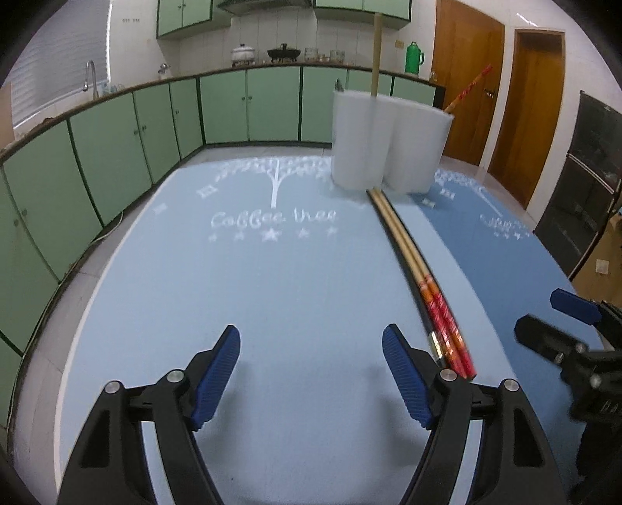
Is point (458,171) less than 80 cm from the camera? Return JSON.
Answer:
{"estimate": false}
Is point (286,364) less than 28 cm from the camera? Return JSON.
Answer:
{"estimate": true}
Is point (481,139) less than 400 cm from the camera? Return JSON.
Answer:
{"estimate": true}
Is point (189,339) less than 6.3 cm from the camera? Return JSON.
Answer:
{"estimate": false}
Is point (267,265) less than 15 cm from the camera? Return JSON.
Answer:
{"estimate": false}
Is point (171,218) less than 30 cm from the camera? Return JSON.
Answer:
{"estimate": true}
